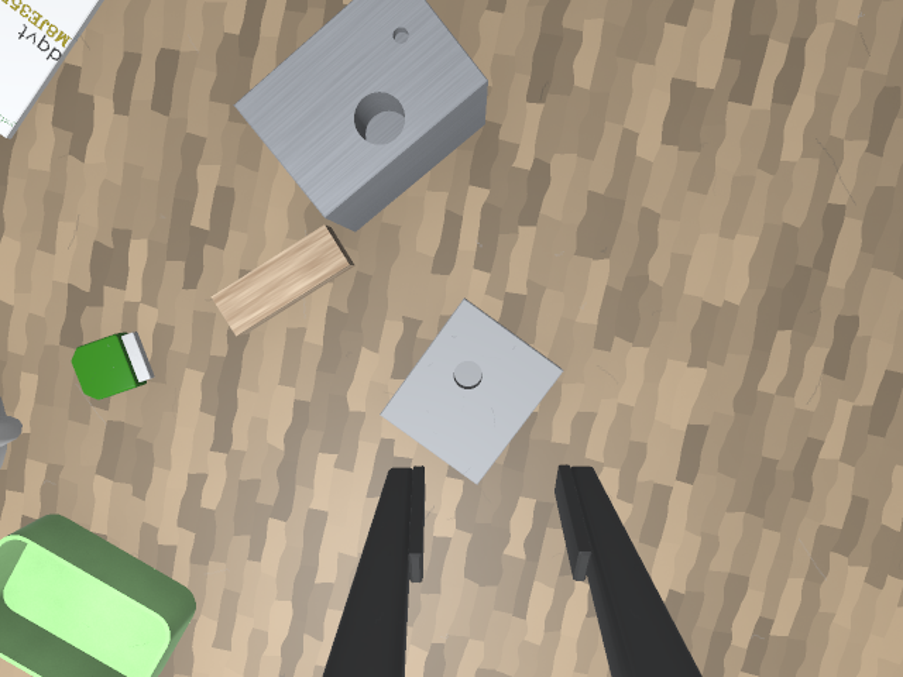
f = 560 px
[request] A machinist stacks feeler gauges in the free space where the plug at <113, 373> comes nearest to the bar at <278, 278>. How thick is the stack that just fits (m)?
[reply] 0.04
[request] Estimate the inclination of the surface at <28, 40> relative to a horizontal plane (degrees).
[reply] 13
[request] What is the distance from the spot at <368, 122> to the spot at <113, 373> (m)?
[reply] 0.17
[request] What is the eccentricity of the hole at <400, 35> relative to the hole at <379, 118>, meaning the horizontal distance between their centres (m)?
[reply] 0.03
